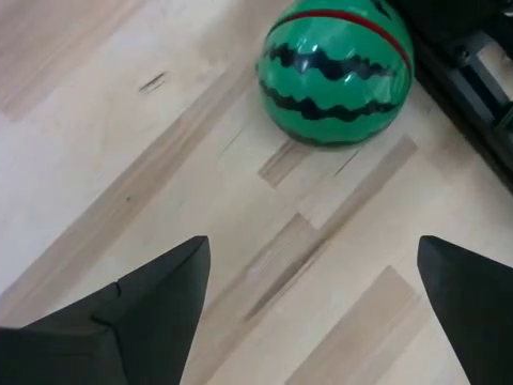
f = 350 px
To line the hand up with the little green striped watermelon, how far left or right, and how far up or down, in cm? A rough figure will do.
right 1; up 5
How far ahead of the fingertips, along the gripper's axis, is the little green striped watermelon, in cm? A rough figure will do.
3
